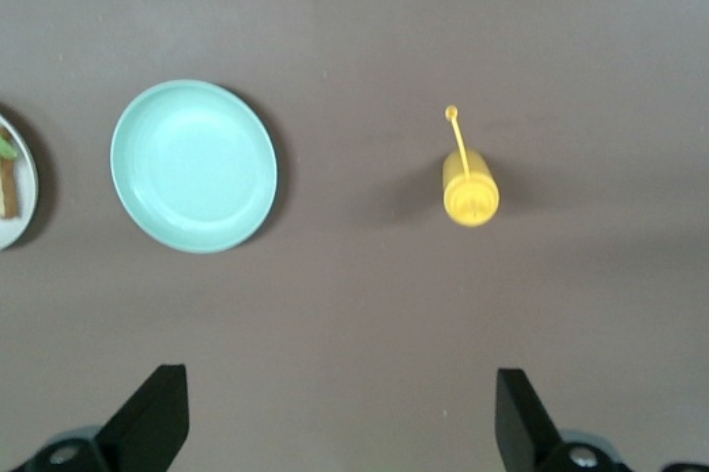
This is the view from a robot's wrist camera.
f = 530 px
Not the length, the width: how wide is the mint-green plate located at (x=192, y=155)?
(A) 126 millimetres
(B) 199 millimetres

B

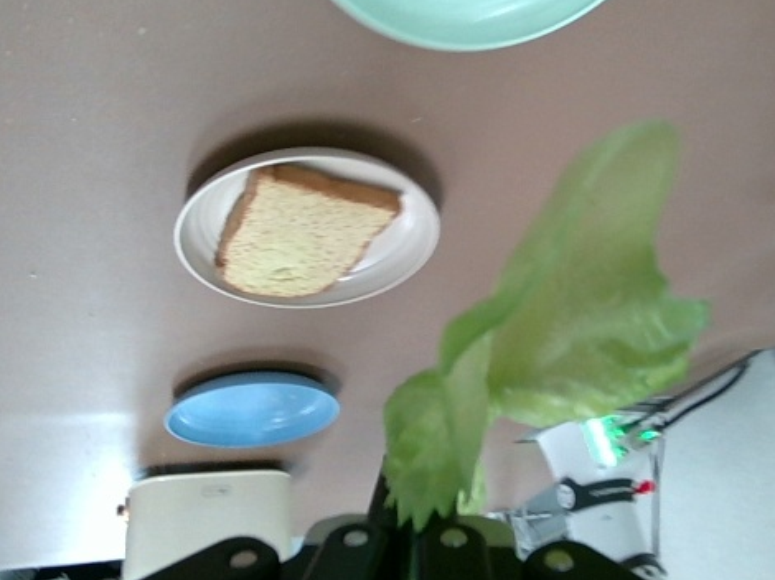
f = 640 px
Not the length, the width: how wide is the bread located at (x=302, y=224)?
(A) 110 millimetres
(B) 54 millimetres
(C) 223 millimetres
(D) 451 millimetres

A

